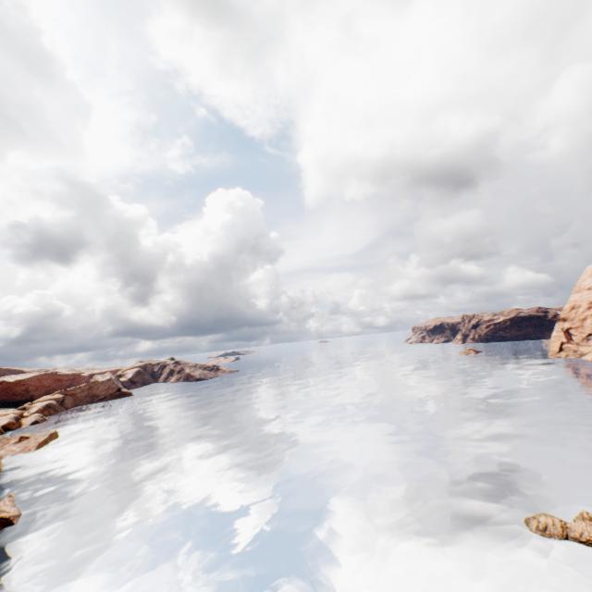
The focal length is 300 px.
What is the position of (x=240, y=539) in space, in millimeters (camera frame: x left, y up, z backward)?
(4367, -19338, -23484)

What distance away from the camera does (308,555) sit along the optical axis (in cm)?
2100

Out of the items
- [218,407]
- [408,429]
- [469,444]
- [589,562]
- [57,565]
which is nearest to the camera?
[589,562]

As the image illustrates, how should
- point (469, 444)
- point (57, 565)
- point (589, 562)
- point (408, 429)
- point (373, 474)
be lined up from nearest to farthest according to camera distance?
point (589, 562), point (57, 565), point (373, 474), point (469, 444), point (408, 429)

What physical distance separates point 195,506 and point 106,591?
9.58 m

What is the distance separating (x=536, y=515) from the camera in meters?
22.1

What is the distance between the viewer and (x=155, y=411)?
75625 mm

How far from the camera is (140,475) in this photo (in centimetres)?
3759

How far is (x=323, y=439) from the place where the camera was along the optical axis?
4266 cm

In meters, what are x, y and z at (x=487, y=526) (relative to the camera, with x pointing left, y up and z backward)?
(-14.09, -17.02, -21.83)

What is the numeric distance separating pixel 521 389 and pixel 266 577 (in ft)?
193

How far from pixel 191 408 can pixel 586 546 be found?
2826 inches

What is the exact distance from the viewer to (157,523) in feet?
88.3

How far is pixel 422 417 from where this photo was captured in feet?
156

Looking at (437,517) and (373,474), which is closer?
(437,517)

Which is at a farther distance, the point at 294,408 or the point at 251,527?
the point at 294,408

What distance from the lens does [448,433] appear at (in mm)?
40000

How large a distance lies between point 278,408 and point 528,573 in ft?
165

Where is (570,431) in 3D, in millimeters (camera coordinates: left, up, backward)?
(-33617, -16610, -36281)

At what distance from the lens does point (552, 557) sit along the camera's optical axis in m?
18.6

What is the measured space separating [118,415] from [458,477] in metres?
77.2

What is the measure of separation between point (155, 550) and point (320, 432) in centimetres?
2710

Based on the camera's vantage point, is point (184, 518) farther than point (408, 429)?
No
